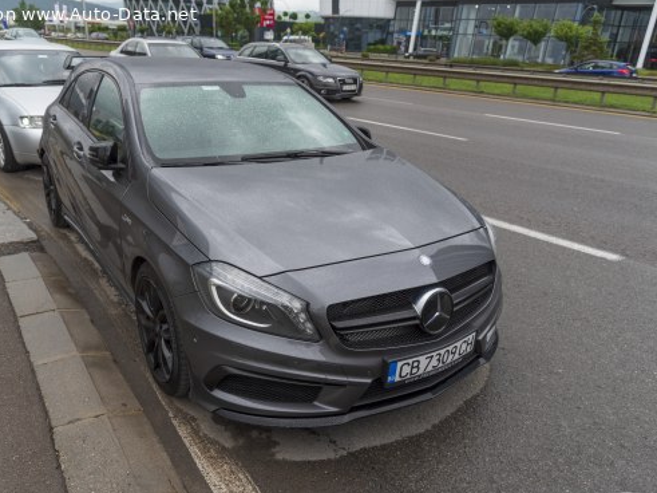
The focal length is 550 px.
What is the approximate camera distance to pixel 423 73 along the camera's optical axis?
73.1ft

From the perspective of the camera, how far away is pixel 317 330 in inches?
87.8

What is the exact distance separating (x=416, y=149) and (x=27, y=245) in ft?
20.7

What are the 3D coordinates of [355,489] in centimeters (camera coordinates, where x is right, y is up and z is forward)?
(11, -105, 234)

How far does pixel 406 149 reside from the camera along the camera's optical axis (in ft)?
30.0

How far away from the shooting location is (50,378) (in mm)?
2892

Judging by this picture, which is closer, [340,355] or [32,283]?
[340,355]

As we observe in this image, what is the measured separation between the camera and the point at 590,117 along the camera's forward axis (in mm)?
14610

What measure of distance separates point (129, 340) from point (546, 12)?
2055 inches

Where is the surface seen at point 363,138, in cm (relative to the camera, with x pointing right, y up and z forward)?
(24, 76, 389)

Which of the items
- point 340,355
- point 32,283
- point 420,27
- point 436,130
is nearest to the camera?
point 340,355

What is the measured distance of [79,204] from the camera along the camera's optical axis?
396 centimetres

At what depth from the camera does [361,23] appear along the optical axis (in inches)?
2700

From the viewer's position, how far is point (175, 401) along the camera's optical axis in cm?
283

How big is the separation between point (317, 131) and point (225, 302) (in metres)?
1.82

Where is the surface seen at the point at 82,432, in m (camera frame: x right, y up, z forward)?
(-1.17, -0.88, 2.53)

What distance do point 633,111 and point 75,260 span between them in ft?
54.0

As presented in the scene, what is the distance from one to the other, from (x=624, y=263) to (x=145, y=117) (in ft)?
13.4

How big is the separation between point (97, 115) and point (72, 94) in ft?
2.82

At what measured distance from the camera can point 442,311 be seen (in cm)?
241

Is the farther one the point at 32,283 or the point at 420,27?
the point at 420,27

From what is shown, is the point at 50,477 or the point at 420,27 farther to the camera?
the point at 420,27

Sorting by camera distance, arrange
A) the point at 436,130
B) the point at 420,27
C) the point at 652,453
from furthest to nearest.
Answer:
1. the point at 420,27
2. the point at 436,130
3. the point at 652,453
